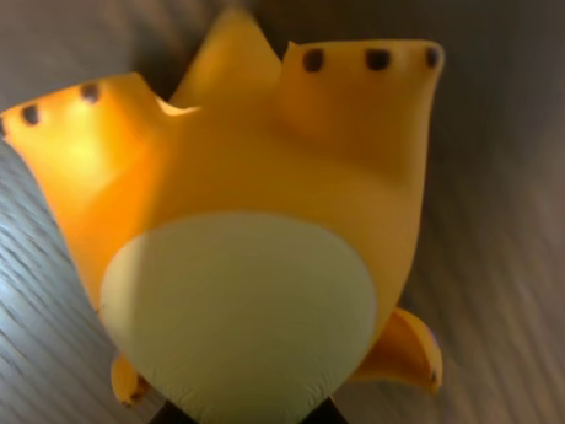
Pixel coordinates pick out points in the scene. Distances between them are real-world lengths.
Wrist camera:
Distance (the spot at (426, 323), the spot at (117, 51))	6 in
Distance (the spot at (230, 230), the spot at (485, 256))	5 in
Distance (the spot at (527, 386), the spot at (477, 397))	1 in
